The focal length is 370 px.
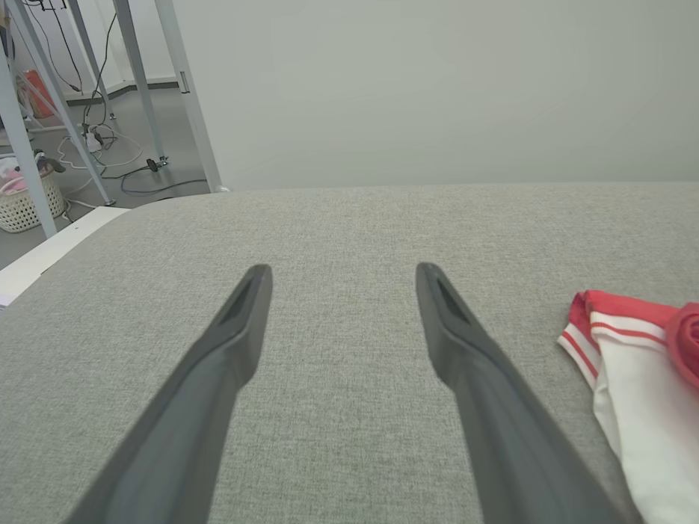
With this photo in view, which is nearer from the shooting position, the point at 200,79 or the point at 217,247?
the point at 217,247

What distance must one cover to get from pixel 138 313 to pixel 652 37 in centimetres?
69.1

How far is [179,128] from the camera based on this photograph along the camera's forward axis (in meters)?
1.909

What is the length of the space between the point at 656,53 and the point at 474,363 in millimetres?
645

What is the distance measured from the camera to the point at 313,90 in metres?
0.574

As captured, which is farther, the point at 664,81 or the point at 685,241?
the point at 664,81

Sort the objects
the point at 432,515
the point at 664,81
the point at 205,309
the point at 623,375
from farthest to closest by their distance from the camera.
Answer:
the point at 664,81
the point at 205,309
the point at 623,375
the point at 432,515

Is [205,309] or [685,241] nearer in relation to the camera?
[205,309]

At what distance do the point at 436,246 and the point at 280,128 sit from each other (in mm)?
430

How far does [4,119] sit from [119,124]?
1525 mm

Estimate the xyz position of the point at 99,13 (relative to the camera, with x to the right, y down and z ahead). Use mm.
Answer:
(-1640, -1643, 2192)

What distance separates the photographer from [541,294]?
0.252 m

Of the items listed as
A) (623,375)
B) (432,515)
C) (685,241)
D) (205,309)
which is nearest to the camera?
(432,515)

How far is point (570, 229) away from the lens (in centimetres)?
31.3

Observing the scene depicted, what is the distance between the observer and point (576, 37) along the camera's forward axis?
0.490 m

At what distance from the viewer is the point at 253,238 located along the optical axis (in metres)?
0.332

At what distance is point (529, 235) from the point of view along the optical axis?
0.310 m

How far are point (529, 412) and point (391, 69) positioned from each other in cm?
57.4

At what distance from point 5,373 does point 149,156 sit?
1646 millimetres

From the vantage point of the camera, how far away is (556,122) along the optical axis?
56.2cm

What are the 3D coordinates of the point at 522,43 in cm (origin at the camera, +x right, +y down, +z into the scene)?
(24.1, -30.3, 50.1)

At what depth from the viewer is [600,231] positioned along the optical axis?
0.309m

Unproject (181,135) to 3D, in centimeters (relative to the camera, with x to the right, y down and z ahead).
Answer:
(-86.4, -65.3, 180.3)
